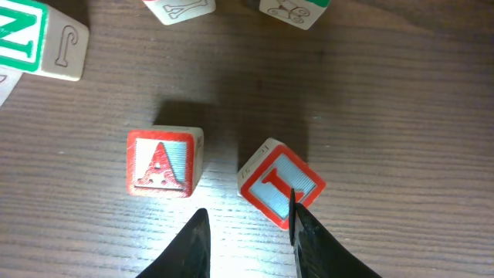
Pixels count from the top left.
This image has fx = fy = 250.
[request] Does the right half of the photo contain less or more of the block seen at (43, 38) than the left half?
[reply] Less
[request] Suppose a hand passes sideways just in front of the lens, blocking the block seen at (43, 38) later than the cube seen at (165, 147). From which side, right or left, did it enter?
[reply] Right
[request] Which way should the camera pan to bring the cube seen at (165, 147) to the centre of the view, left or right?
[reply] Left
